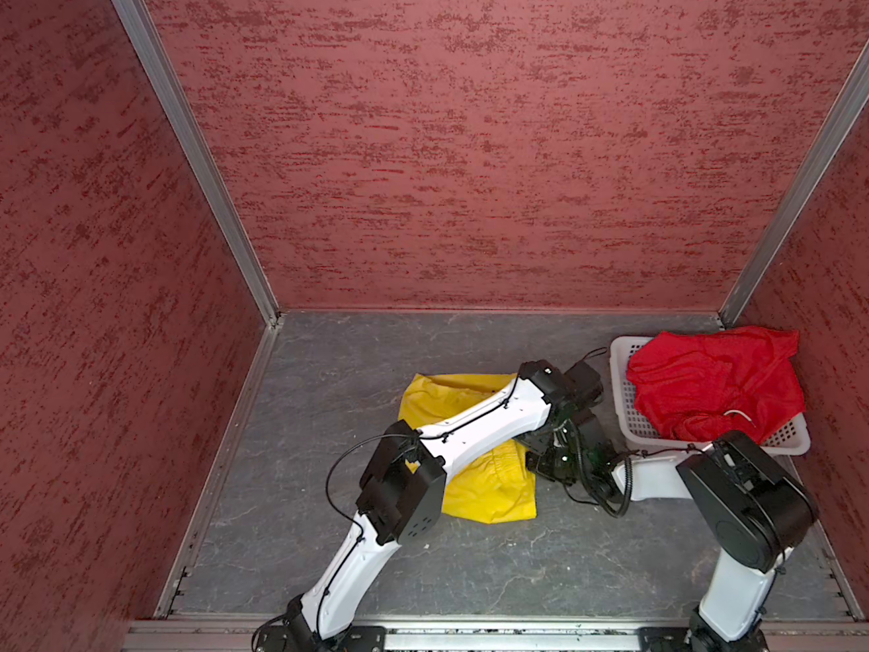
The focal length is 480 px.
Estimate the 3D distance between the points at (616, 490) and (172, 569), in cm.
80.9
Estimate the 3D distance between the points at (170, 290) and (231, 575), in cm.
51.8
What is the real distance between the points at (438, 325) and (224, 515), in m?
0.624
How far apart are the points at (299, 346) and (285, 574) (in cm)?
53.9
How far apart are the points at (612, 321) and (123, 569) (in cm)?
111.0
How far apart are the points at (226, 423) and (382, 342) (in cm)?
39.1
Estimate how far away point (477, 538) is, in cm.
87.4
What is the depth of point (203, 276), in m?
0.976
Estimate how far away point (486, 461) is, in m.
0.894
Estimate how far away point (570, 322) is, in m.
1.226
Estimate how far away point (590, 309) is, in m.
1.280
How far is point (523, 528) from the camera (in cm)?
88.8
